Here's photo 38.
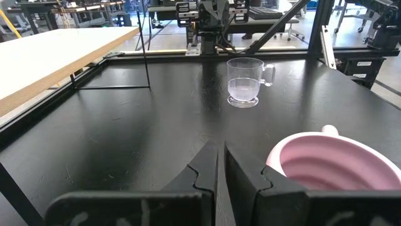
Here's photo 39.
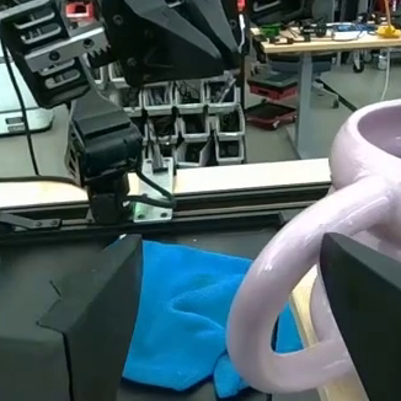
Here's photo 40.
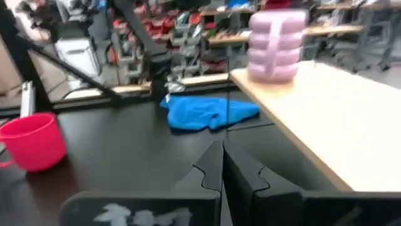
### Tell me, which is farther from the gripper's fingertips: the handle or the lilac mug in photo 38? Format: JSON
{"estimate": "handle"}

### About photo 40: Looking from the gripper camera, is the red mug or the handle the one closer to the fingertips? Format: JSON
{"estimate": "handle"}

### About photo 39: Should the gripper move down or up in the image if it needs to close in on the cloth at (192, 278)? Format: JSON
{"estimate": "down"}

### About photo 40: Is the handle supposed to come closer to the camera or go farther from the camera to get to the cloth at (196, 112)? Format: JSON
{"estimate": "farther"}

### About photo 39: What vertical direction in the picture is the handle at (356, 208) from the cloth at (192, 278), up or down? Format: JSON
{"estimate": "up"}

